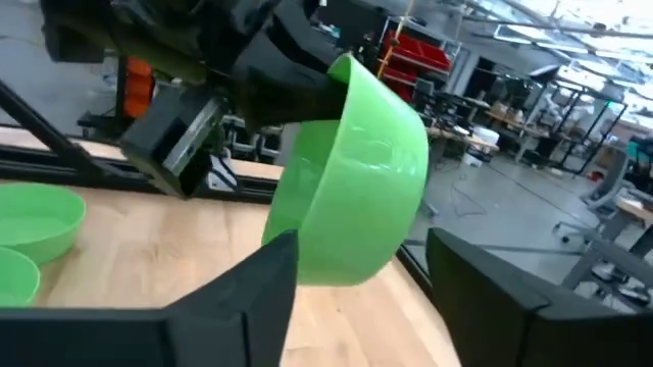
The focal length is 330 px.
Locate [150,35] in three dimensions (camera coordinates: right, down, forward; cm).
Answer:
(-10.0, -8.5, 18.4)

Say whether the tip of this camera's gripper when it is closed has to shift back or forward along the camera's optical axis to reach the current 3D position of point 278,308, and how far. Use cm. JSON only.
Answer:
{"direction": "back", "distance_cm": 3.0}

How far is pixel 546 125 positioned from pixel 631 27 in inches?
58.21

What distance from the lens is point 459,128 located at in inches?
112.69

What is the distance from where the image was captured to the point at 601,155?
15.400 feet

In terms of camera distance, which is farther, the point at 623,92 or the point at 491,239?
the point at 623,92

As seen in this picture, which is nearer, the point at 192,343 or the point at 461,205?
the point at 192,343

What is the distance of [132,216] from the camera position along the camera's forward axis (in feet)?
1.597

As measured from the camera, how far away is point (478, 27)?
15.960ft

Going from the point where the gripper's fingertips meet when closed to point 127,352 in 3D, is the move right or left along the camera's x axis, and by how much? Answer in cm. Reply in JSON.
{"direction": "left", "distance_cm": 3.3}

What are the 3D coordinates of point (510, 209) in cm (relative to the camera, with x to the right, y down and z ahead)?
(210.1, 27.7, 377.2)

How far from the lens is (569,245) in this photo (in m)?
3.379

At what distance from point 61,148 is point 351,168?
1.792 feet

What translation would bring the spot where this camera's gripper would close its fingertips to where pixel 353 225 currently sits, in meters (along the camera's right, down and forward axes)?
(-0.001, -0.004, 0.011)

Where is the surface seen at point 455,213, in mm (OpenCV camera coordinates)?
(1240, 274, 3199)

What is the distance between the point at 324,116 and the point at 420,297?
0.436m

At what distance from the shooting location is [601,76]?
4.591 metres

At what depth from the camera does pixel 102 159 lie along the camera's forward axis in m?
0.555

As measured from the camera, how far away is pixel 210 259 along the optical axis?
45.9cm

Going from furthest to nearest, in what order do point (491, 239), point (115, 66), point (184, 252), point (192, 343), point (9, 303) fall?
point (491, 239) → point (115, 66) → point (184, 252) → point (9, 303) → point (192, 343)

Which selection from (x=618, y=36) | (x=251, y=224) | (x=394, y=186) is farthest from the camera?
(x=618, y=36)

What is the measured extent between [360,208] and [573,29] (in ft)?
19.628

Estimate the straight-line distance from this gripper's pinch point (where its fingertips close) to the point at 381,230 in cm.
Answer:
1.7

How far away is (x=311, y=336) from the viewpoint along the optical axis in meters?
0.396

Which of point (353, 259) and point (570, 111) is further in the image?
point (570, 111)

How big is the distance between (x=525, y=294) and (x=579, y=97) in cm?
601.8
